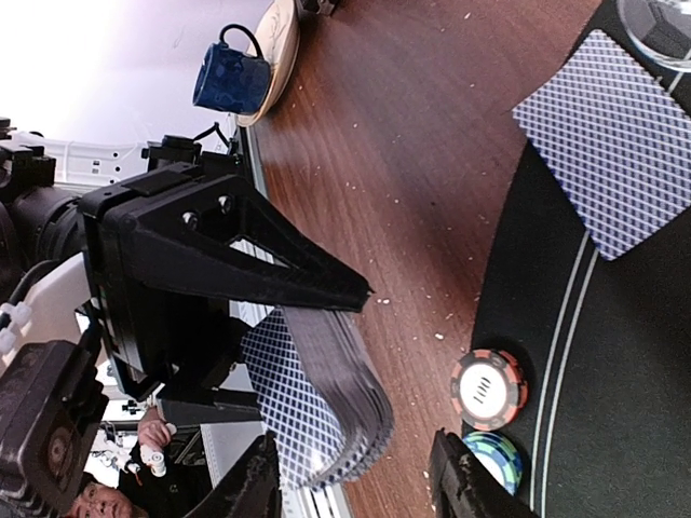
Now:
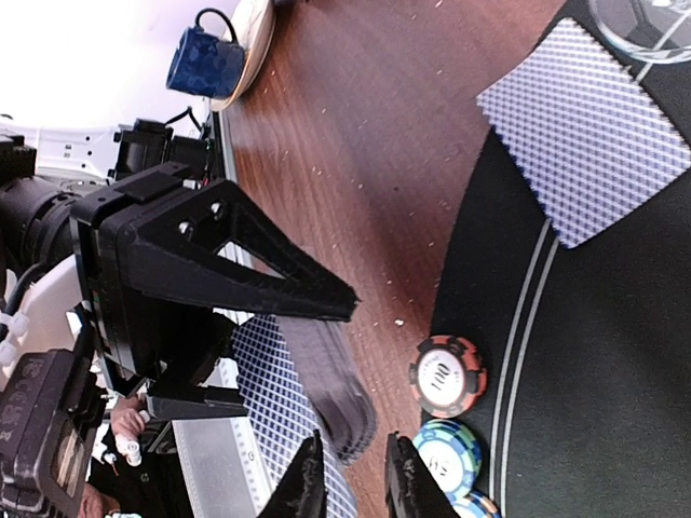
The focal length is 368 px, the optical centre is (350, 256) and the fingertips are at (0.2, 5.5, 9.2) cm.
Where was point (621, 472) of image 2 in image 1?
[660, 479]
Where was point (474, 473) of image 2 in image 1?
[515, 484]
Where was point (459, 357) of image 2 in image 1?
[501, 370]
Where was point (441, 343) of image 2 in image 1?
[482, 357]
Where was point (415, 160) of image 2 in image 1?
[451, 174]
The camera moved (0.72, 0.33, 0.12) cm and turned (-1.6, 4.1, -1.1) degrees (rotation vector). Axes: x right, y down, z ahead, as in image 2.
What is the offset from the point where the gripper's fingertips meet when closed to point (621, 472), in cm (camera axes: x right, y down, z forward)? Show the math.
Same point in image 1: (660, 479)
Lens distortion: too large to triangulate
Estimated depth ≈ 9.6 cm
Right of the camera ≈ 10.3 cm
Down from the camera ≈ 8.2 cm
Offset = (right, down, depth) - fingertips = (10.3, 8.2, 9.6) - (0.2, 5.5, 9.2) = (10.1, 2.7, 0.4) cm
Between the fingers? no
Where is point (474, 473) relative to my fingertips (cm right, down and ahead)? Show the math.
Same point in image 1: (515, 484)
Lens distortion: too large to triangulate
Estimated depth ≈ 14.0 cm
Right of the camera ≈ 5.6 cm
Down from the camera ≈ 9.8 cm
Offset = (right, down, depth) - fingertips = (5.6, 9.8, 14.0) - (0.2, 5.5, 9.2) = (5.4, 4.3, 4.8) cm
Between the fingers? no
